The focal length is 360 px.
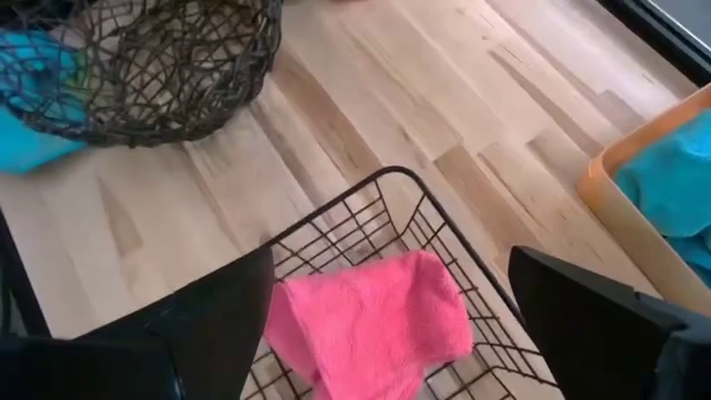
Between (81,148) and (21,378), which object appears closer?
(21,378)

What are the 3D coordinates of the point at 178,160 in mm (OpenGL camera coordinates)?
(-223, 48, -431)

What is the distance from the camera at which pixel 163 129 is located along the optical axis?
14.76 inches

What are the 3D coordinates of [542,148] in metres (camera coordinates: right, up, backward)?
(0.191, 0.056, -0.385)

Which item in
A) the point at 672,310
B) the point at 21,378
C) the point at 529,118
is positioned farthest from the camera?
the point at 529,118

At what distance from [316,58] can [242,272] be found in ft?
1.34

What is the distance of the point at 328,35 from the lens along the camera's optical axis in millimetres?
451

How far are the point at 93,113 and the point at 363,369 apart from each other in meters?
0.44

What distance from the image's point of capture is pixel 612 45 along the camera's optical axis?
405 millimetres

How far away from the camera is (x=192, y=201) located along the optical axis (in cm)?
41.5

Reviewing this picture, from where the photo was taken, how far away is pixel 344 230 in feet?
1.27

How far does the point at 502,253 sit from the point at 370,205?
0.14 meters

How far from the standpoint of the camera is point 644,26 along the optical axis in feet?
1.30

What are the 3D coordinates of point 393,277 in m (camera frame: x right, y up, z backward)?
(0.025, -0.064, -0.302)

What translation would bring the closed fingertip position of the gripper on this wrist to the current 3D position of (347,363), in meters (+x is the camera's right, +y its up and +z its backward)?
(-0.023, -0.105, -0.165)

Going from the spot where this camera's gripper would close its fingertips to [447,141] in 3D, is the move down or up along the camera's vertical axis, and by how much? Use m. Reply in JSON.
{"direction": "up", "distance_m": 0.084}

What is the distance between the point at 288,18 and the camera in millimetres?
464

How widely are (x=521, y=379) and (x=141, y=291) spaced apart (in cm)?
40.1

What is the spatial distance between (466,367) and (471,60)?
332mm

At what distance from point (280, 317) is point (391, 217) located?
0.15 metres

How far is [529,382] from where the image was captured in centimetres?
33.2

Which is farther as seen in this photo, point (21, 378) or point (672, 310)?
point (672, 310)

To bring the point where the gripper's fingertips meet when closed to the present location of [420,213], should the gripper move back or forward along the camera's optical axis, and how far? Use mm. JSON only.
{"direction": "forward", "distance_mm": 271}

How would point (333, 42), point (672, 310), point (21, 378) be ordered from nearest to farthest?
point (21, 378) → point (672, 310) → point (333, 42)

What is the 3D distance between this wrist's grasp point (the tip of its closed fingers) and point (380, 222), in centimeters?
27.5

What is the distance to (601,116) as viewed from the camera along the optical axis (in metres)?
0.39
